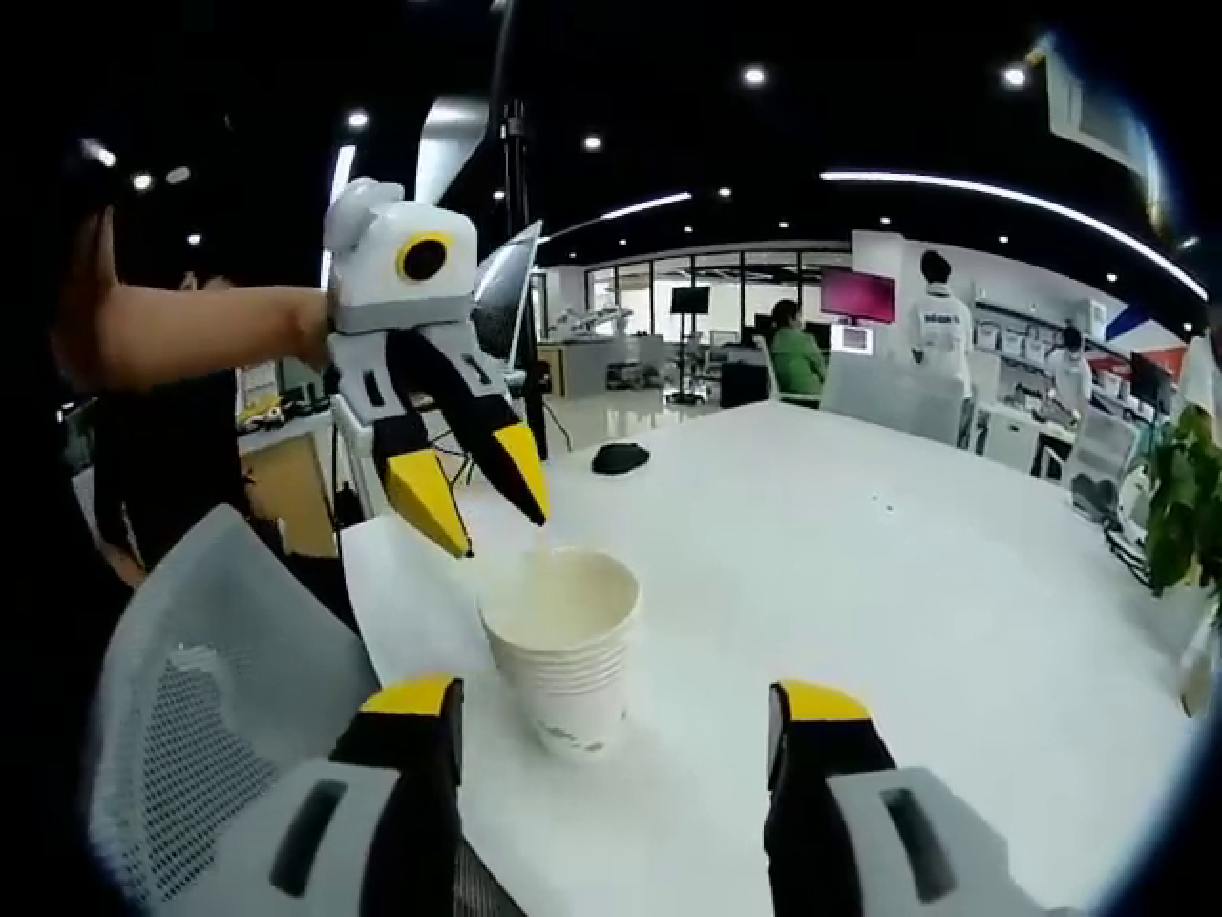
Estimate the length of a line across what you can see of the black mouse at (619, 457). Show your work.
True size ≈ 9.3 cm
Edge pixels: (592, 457), (650, 457)
Apparent size = 650 − 592 = 58 px
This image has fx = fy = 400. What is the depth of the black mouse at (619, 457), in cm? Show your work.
Depth = focal length × true size / apparent size = 400 × 9.3 / 58 = 64.1 cm
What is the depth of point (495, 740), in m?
0.21
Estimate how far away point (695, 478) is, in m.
0.60
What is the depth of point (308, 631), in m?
0.23
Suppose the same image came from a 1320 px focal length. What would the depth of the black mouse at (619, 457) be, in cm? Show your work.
Depth = focal length × true size / apparent size = 1320 × 9.3 / 58 = 211.7 cm
